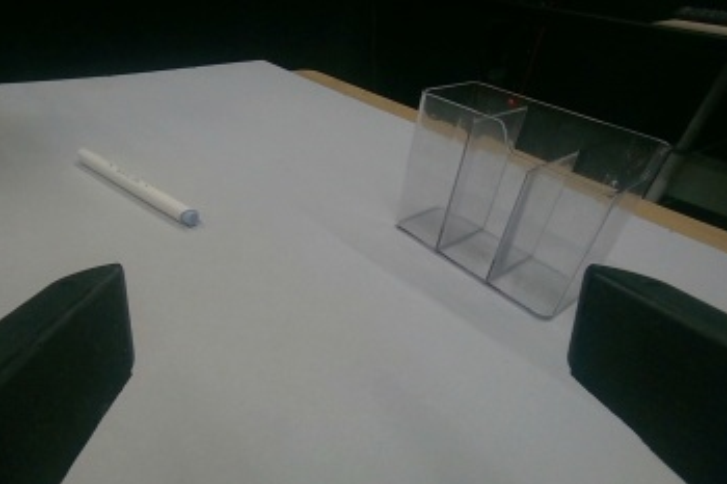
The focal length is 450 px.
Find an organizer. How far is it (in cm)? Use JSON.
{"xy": [528, 175], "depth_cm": 23.5}
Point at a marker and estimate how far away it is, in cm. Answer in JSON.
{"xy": [156, 198], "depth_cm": 32.5}
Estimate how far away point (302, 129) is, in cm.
49.3
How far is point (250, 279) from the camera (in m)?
0.275
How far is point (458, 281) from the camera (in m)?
0.289
